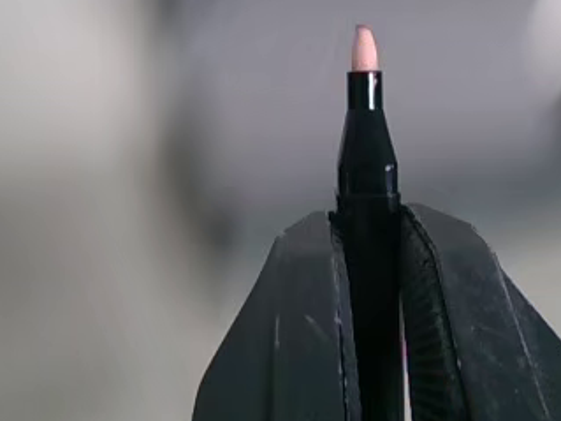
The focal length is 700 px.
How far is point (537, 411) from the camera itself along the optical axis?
0.199ft

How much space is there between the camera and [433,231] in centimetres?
8.4

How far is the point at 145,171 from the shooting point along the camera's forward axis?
8.12 inches

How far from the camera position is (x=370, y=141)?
0.325ft

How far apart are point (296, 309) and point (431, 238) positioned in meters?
0.020

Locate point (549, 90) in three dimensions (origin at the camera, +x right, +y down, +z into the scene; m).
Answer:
(0.100, -0.044, 0.250)

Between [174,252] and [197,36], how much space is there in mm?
77

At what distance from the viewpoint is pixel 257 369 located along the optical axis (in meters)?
0.067

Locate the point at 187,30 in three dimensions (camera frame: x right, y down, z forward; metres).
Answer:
(-0.031, -0.060, 0.228)

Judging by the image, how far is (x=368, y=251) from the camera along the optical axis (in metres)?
0.093

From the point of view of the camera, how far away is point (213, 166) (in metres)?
0.210

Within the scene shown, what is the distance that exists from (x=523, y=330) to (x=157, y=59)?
177 millimetres

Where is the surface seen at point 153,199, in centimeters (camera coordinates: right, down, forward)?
(-3.6, -0.3, 20.3)

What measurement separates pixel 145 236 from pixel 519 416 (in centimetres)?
14.9

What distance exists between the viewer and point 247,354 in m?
0.068

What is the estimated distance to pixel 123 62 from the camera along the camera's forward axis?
22.0cm
